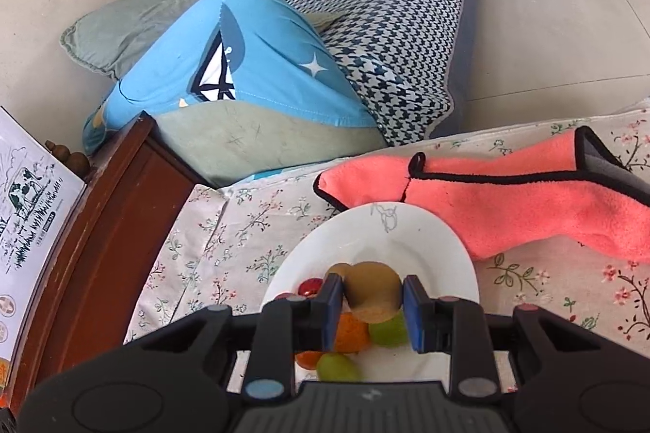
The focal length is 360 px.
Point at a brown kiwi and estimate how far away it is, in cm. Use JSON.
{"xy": [374, 286], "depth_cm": 13.2}
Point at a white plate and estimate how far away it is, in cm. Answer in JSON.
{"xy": [400, 236], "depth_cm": 28.0}
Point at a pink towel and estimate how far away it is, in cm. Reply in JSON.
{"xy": [562, 185], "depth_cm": 19.3}
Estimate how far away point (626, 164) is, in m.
0.224
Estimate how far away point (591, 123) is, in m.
0.260
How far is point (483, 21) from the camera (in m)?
1.025
